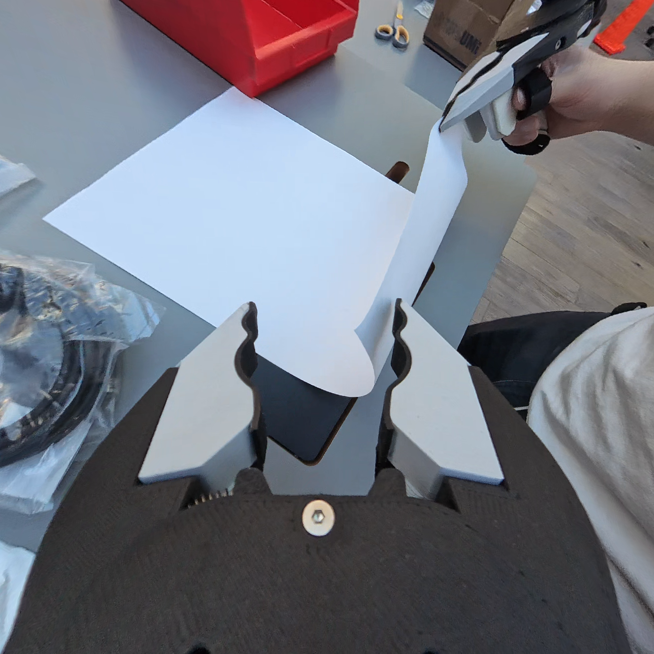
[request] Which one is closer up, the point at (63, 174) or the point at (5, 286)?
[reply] the point at (5, 286)
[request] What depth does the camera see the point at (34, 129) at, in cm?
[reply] 28 centimeters
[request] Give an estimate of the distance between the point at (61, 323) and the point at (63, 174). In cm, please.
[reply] 19 centimeters
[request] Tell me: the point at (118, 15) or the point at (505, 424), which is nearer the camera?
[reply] the point at (505, 424)
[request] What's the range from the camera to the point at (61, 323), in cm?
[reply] 18 centimeters
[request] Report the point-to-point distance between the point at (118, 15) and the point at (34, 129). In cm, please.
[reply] 23 centimeters
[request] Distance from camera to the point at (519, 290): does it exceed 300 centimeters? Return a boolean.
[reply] false
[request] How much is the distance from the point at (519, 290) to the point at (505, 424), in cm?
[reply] 174 centimeters
